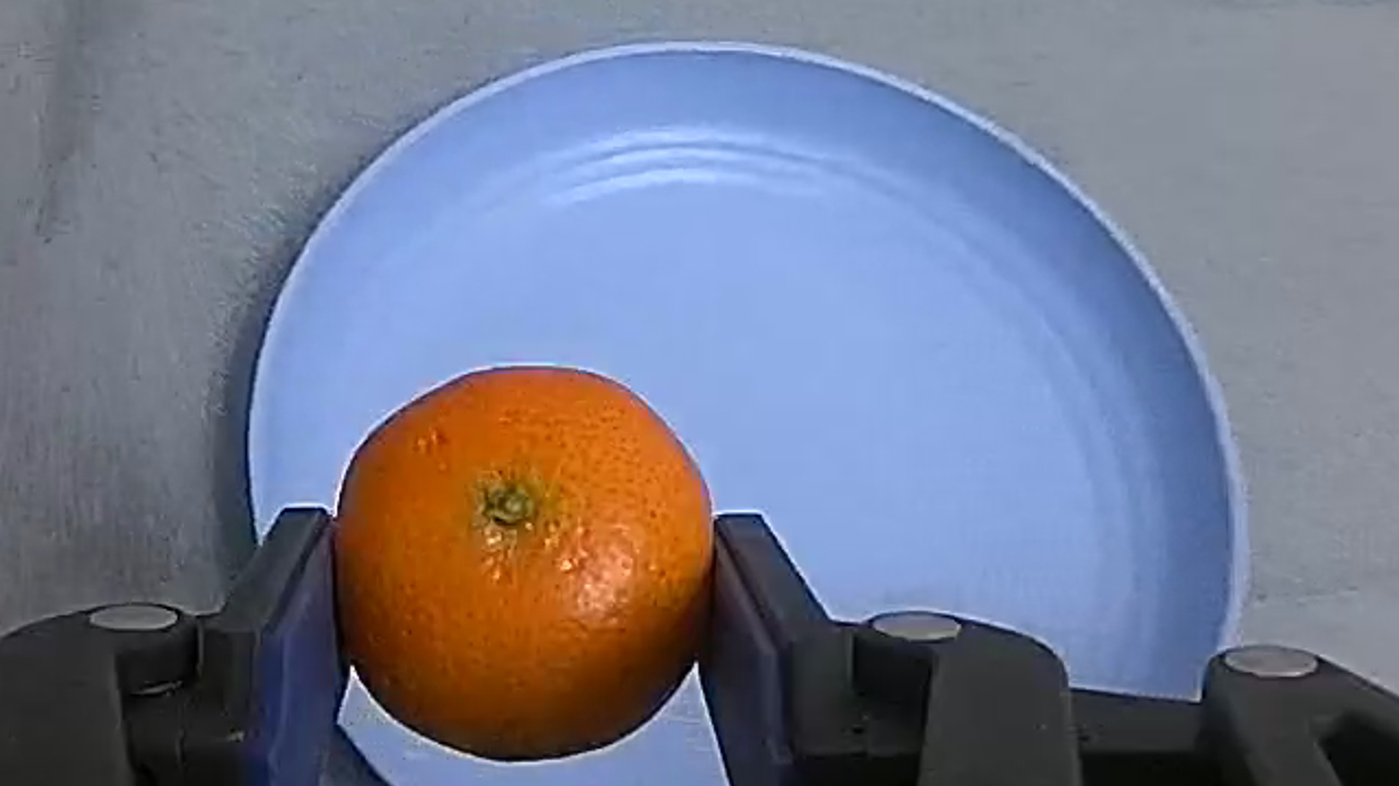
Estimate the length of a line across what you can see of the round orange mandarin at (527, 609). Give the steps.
Physical span ≈ 3.4 cm
Opposite edges: (515, 368), (535, 761)
Span in the image = √((535 − 515)² + (761 − 368)²) = 394 px
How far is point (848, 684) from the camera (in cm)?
10.2
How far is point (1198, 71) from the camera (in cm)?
42.0
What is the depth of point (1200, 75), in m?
0.419
